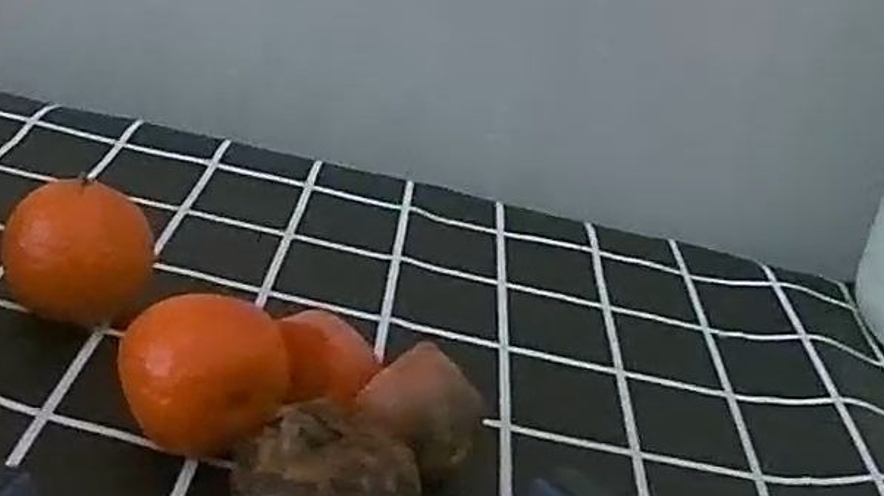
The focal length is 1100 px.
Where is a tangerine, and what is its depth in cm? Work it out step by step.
Location: (206, 374)
Edges: (131, 411), (278, 329)
Size in pixels = √((278 − 131)² + (411 − 329)²) = 168 px
Actual size ≈ 3.8 cm
Depth = focal length × actual size ÷ size in pixels = 1100 × 3.8 ÷ 168 = 24.9 cm
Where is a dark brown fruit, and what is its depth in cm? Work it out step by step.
Location: (419, 395)
Edges: (385, 369), (472, 452)
Size in pixels = √((472 − 385)² + (452 − 369)²) = 120 px
Actual size ≈ 2.9 cm
Depth = focal length × actual size ÷ size in pixels = 1100 × 2.9 ÷ 120 = 26.6 cm
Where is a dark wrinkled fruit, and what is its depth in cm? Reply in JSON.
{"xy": [320, 480], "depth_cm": 21.8}
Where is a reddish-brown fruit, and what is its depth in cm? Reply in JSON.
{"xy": [328, 355], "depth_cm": 25.7}
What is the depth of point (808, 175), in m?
0.438
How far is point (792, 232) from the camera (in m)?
0.448
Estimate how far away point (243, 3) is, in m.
0.459
